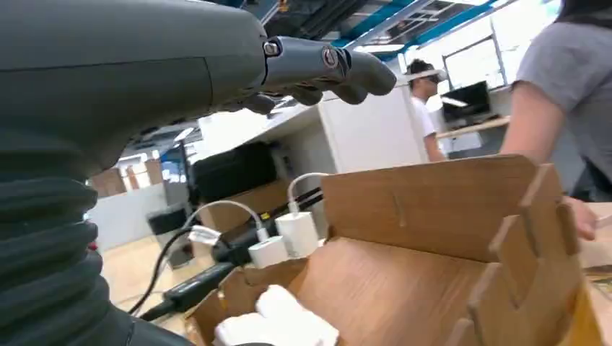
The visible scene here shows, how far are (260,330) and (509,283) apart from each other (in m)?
0.167

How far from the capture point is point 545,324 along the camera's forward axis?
0.379 ft

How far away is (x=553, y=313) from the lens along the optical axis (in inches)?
4.69

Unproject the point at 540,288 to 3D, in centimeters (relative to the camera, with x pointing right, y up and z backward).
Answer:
(8.6, -4.2, -11.7)

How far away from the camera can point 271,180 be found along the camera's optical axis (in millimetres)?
808

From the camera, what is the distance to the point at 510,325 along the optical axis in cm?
10.7

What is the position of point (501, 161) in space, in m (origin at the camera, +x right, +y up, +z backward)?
(0.088, 0.008, -0.144)

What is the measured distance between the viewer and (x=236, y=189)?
0.775 meters

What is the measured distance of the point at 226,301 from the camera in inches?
9.79

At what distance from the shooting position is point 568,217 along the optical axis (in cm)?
12.7

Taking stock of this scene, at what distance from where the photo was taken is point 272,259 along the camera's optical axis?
35.9 centimetres

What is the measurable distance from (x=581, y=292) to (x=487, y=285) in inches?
2.35

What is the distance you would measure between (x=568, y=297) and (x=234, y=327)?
196 millimetres

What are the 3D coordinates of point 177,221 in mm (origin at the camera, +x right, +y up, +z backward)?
(-295, -93, -670)

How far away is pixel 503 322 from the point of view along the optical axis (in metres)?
0.105
